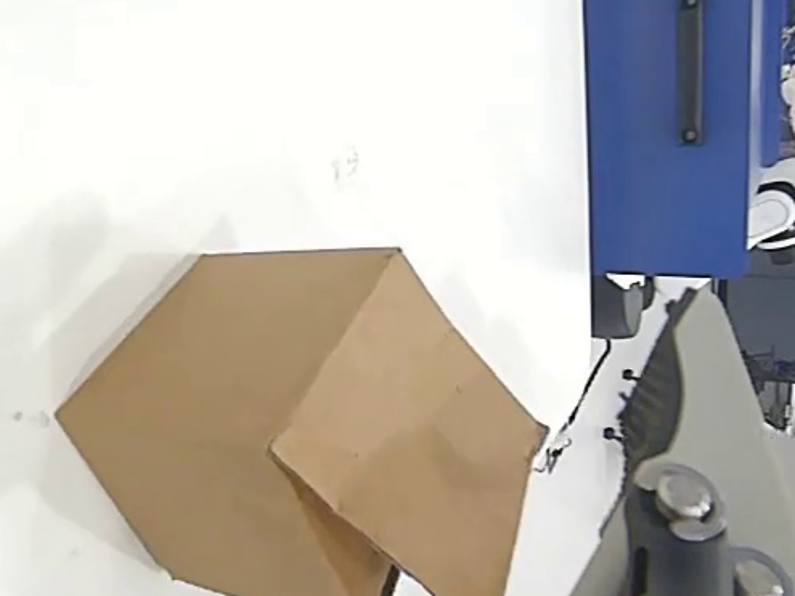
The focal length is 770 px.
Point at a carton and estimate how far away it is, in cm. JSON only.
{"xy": [267, 439], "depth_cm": 18.2}
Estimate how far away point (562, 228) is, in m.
0.63
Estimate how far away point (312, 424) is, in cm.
19.0
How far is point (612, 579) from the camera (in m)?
0.09
